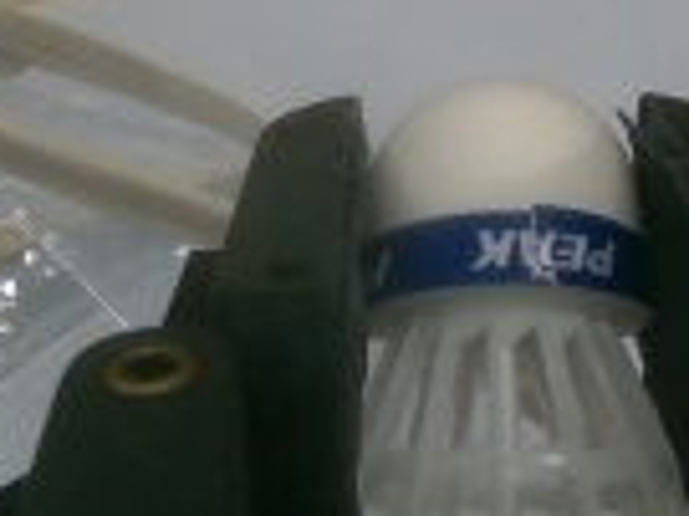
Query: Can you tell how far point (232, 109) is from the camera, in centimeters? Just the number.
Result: 31.9
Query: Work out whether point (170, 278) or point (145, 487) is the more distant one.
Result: point (170, 278)
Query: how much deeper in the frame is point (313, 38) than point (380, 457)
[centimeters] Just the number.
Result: 30.1
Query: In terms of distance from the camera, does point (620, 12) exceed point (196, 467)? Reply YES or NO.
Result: YES
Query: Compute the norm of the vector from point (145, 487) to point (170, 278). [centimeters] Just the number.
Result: 29.8
